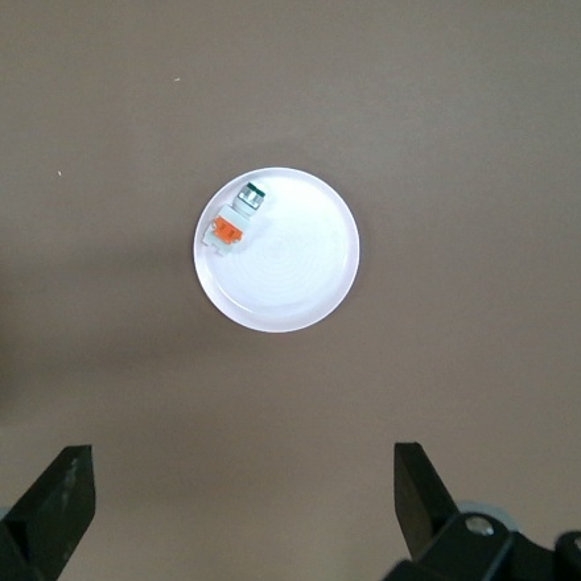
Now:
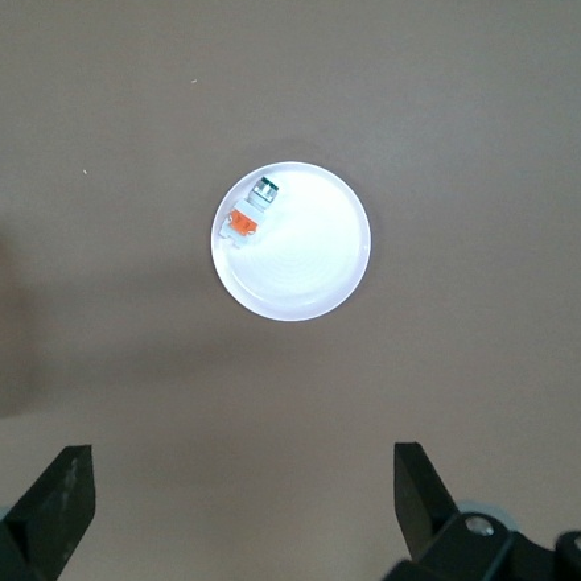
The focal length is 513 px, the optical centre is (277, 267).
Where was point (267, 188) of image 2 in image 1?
[253, 194]
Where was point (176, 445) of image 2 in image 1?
[156, 458]
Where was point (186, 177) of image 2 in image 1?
[168, 181]
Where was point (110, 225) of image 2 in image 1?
[87, 229]
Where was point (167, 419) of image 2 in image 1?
[146, 431]
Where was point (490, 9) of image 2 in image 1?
[485, 13]
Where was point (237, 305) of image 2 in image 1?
[221, 316]
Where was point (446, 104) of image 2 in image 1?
[439, 110]
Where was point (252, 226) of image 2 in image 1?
[237, 234]
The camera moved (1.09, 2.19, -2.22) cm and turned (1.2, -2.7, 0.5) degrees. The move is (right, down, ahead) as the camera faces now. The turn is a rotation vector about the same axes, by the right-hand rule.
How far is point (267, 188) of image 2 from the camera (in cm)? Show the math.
Match in image 1: (253, 194)
Lens distortion: small
With the camera's turn undone = (253, 194) rotated by (-1.2, 2.7, -0.5) degrees = (277, 205)
Parallax in y = 205 - 188 = 17 px
Pixels from centre = 205 - 267 = -62 px
Depth = (focal length * move down - pixels from centre * move ahead) / parallax = (513 * 2.19 - (-62) * (-2.22)) / 17 = (1123.47 - 137.64) / 17 = 985.83 / 17 = 58.0 cm
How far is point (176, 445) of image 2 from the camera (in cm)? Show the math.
Match in image 1: (156, 458)
Lens distortion: small
With the camera's turn undone = (156, 458) rotated by (-1.2, 2.7, -0.5) degrees = (182, 469)
Parallax in y = 469 - 445 = 24 px
Pixels from centre = 469 - 267 = 202 px
Depth = (focal length * move down - pixels from centre * move ahead) / parallax = (513 * 2.19 - 202 * (-2.22)) / 24 = (1123.47 - (-448.44)) / 24 = 1571.91 / 24 = 65.5 cm
